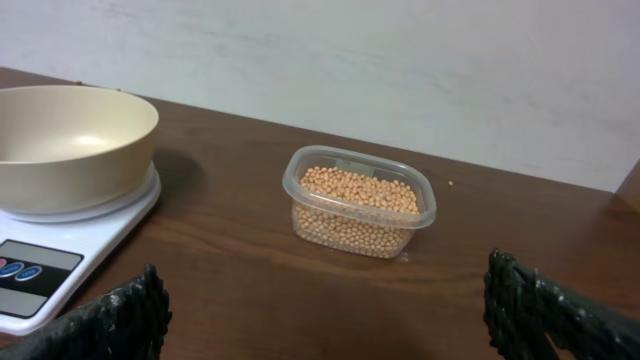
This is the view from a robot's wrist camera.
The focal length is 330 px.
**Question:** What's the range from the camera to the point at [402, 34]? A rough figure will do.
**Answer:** Roughly 21 inches.

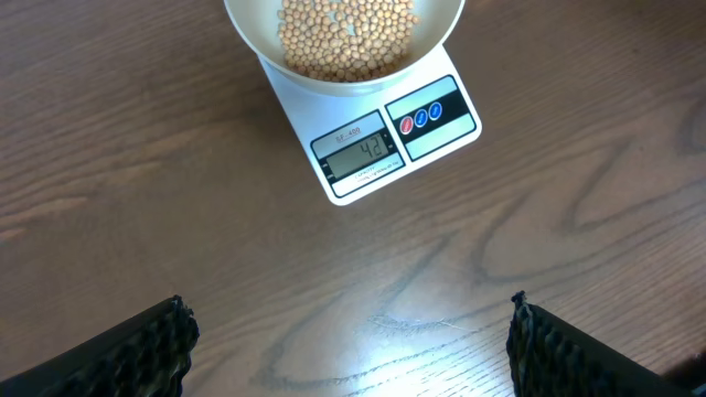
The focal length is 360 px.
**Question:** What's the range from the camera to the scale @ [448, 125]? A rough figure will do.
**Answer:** Roughly 12 inches.

